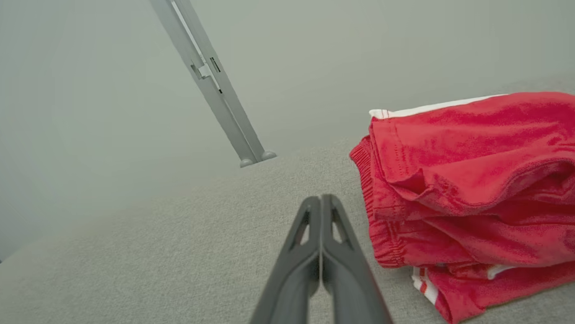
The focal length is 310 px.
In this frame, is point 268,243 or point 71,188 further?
point 71,188

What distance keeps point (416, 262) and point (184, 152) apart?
767mm

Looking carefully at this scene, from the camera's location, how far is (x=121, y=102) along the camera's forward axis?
801 millimetres

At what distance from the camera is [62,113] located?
825 millimetres

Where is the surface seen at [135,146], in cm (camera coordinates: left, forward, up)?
(40.8, 85.6, 4.1)

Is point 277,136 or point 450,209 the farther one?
point 277,136

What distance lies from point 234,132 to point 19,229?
829 millimetres

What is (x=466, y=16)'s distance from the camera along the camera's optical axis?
0.65m

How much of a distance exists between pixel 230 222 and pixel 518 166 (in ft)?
0.93

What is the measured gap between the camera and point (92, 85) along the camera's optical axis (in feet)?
2.58

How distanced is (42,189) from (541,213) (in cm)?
118.1

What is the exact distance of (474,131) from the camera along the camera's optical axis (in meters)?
0.21

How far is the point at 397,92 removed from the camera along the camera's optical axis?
734 mm

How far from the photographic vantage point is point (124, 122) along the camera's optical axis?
2.712 feet

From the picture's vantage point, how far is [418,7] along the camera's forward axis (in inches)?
25.48

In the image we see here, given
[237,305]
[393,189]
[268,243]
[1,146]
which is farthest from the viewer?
[1,146]

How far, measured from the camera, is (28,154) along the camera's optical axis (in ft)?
2.92

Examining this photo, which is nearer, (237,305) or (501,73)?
(237,305)

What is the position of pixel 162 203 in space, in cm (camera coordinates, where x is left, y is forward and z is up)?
(19.4, 48.9, -6.5)

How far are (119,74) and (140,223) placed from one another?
0.47m

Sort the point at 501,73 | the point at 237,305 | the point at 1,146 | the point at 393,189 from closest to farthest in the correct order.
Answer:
the point at 393,189, the point at 237,305, the point at 501,73, the point at 1,146

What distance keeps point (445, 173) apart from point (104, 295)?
35.7cm

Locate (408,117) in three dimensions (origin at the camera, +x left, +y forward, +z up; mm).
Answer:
(-103, 258, 38)
